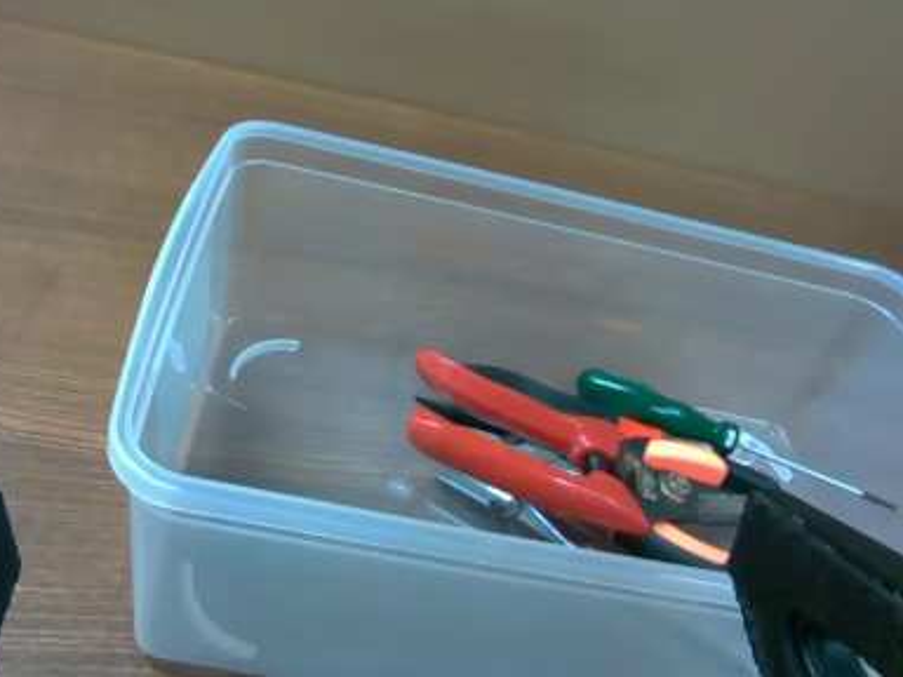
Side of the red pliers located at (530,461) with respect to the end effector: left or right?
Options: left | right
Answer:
right
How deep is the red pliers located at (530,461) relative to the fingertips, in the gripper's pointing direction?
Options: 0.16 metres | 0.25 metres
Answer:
0.16 metres
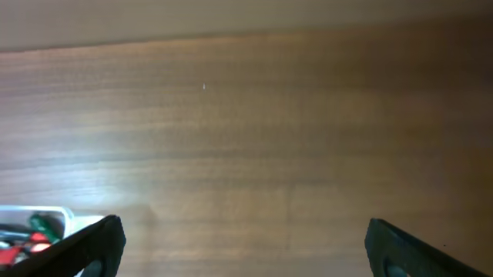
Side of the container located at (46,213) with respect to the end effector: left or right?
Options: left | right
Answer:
left
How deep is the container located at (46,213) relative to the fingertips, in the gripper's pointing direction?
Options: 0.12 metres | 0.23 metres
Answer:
0.23 metres
